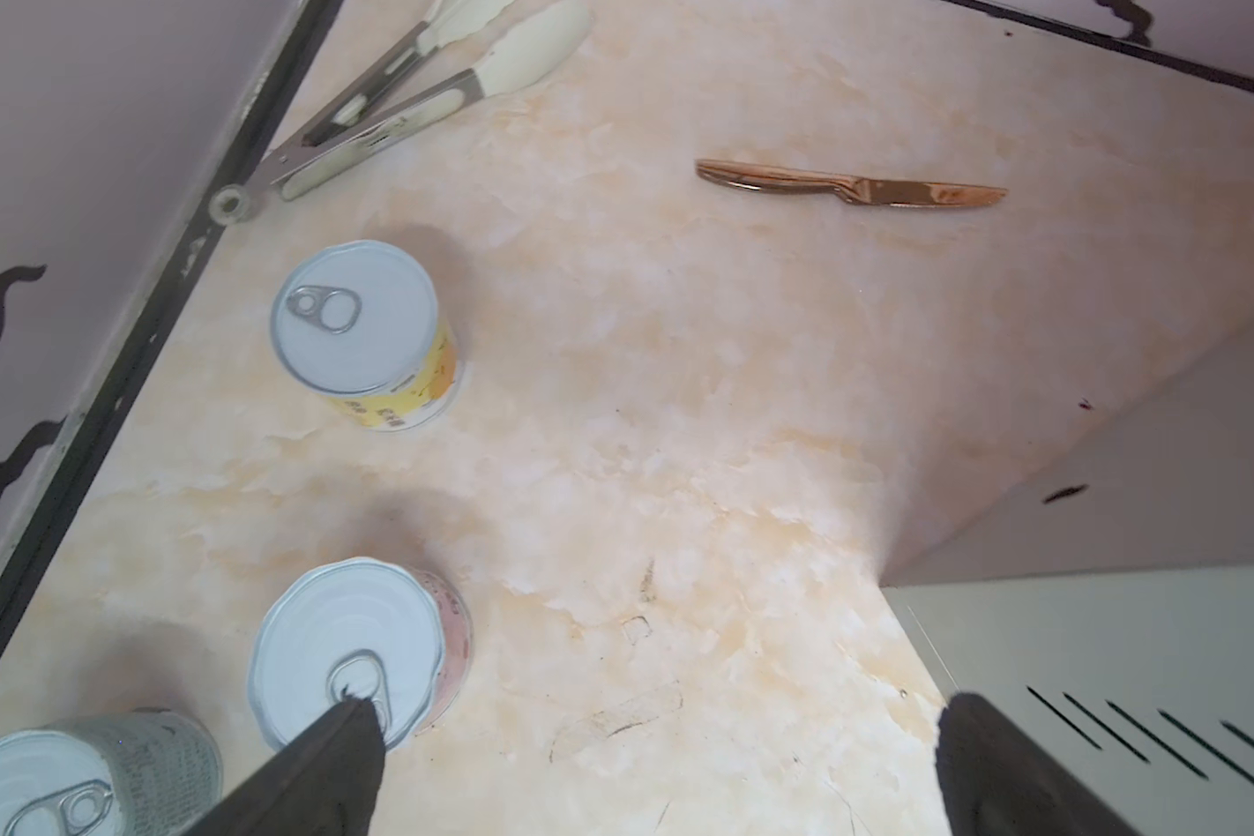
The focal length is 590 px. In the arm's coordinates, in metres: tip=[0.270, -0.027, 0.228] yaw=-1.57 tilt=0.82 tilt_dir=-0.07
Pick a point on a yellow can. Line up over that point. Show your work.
Yellow can: pixel (364, 340)
Going straight down, the gripper lands at: (614, 666)
Error right in the image ≈ -0.119 m
Error up in the image ≈ 0.135 m
Image right, in the arm's axes = (cos(yaw), sin(yaw)) = (cos(-1.57), sin(-1.57)) = (0.001, -1.000)
Image up, in the arm's axes = (-sin(yaw), cos(yaw)) = (1.000, 0.001)
Move = error right × image right + error up × image up = -0.119 × (0.001, -1.000) + 0.135 × (1.000, 0.001) = (0.135, 0.119) m
New position = tip + move = (0.270, -0.027) + (0.135, 0.119) = (0.405, 0.092) m
Length of the move = √(0.135² + 0.119²) = 0.180 m
Lined up before the move (within 0.02 m)? 0.180 ≥ 0.02, so no
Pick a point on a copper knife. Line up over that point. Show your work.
Copper knife: pixel (741, 175)
Going straight down, the gripper lands at: (614, 666)
Error right in the image ≈ 0.080 m
Error up in the image ≈ 0.279 m
Image right, in the arm's axes = (cos(yaw), sin(yaw)) = (cos(-1.57), sin(-1.57)) = (0.001, -1.000)
Image up, in the arm's axes = (-sin(yaw), cos(yaw)) = (1.000, 0.001)
Move = error right × image right + error up × image up = 0.080 × (0.001, -1.000) + 0.279 × (1.000, 0.001) = (0.279, -0.080) m
New position = tip + move = (0.270, -0.027) + (0.279, -0.080) = (0.549, -0.107) m
Length of the move = √(0.279² + (-0.080)²) = 0.290 m
Lined up before the move (within 0.02 m)? 0.290 ≥ 0.02, so no
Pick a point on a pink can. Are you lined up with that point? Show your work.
Pink can: pixel (364, 630)
Going straight down, the gripper lands at: (614, 666)
Error right in the image ≈ -0.102 m
Error up in the image ≈ 0.016 m
Image right, in the arm's axes = (cos(yaw), sin(yaw)) = (cos(-1.57), sin(-1.57)) = (0.001, -1.000)
Image up, in the arm's axes = (-sin(yaw), cos(yaw)) = (1.000, 0.001)
Move = error right × image right + error up × image up = -0.102 × (0.001, -1.000) + 0.016 × (1.000, 0.001) = (0.016, 0.102) m
New position = tip + move = (0.270, -0.027) + (0.016, 0.102) = (0.286, 0.075) m
Length of the move = √(0.016² + 0.102²) = 0.103 m
Lined up (within 0.02 m)? 0.103 ≥ 0.02, so no
